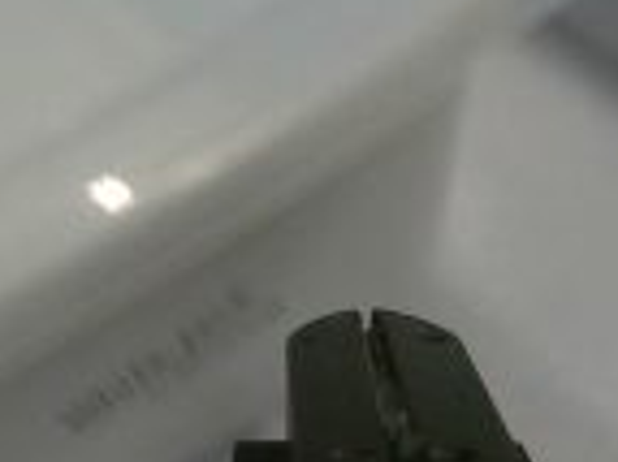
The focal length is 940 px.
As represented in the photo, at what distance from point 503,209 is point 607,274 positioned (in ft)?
0.066

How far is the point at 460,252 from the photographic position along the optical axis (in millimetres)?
156

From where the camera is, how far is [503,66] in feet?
0.586

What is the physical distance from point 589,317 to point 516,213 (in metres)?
0.022

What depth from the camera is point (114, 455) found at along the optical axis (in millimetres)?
137

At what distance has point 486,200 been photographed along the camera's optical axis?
16.2cm

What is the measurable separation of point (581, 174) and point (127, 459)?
3.54 inches

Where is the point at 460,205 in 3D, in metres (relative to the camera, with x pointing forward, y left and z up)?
(0.161, -0.025, 0.004)

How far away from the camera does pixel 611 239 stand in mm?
156

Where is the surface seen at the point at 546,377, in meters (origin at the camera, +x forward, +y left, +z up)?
(0.142, -0.036, -0.023)

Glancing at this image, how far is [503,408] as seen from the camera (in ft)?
0.459

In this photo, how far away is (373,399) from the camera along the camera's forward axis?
0.088 meters

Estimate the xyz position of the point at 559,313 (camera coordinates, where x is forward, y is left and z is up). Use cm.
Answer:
(14.9, -3.9, -1.3)

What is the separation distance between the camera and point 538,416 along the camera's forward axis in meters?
0.139

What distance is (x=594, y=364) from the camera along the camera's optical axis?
0.471 feet
